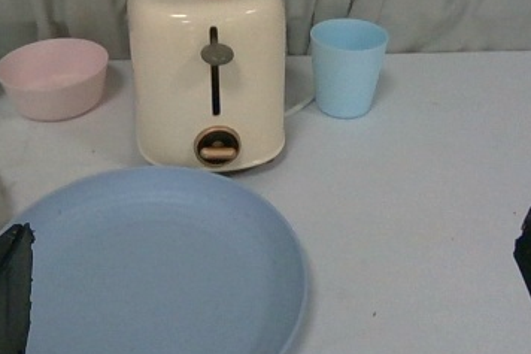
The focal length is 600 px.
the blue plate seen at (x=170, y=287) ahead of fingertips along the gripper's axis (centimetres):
22
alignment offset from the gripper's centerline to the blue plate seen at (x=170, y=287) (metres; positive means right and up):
[-0.03, -0.26]
